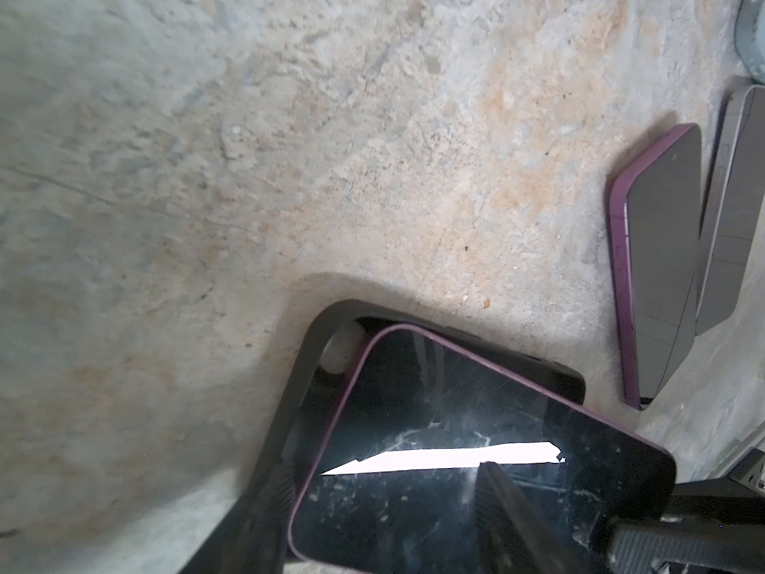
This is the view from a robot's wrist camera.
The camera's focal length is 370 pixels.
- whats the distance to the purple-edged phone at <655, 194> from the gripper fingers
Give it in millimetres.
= 172
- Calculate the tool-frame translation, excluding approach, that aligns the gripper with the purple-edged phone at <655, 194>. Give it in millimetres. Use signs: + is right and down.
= 130, -38
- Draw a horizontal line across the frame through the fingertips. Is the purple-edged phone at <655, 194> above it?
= yes
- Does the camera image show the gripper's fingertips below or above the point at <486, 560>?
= above
